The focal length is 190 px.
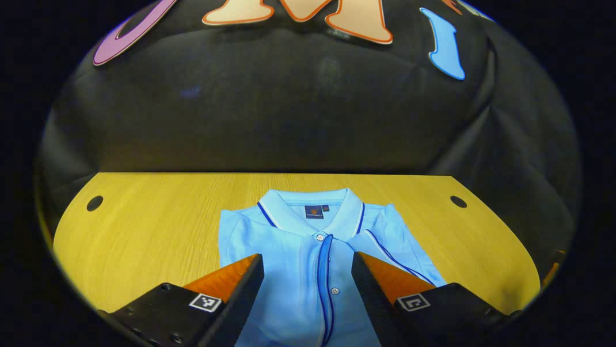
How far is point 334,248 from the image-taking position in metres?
0.189

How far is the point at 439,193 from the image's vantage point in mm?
349

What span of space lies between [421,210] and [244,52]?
1.403ft

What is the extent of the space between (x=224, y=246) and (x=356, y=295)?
0.488ft

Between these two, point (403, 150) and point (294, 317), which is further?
point (403, 150)

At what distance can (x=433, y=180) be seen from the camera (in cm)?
41.2

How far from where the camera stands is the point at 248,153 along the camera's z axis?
0.325m

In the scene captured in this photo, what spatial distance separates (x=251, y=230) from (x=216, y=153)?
0.629 ft

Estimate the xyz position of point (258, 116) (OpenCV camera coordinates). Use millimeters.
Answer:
(-83, -110, 288)

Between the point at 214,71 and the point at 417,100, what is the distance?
15.46 inches

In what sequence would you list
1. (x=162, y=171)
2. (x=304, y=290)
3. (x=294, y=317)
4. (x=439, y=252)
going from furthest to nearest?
(x=162, y=171)
(x=439, y=252)
(x=304, y=290)
(x=294, y=317)

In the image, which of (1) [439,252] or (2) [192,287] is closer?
(2) [192,287]

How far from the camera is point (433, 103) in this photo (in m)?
0.327

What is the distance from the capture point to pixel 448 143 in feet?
1.345

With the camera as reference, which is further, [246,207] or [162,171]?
[162,171]

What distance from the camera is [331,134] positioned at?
0.336 m

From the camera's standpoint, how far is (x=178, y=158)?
296mm

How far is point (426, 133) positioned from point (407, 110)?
98 millimetres

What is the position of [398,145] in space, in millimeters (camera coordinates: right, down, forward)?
(202, -73, 375)

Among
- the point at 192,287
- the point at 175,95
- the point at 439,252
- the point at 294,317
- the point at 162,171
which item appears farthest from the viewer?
the point at 162,171

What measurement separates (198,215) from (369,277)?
230 mm

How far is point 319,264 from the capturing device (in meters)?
0.164

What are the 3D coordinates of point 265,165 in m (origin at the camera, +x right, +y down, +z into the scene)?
(-0.082, -0.019, 0.346)
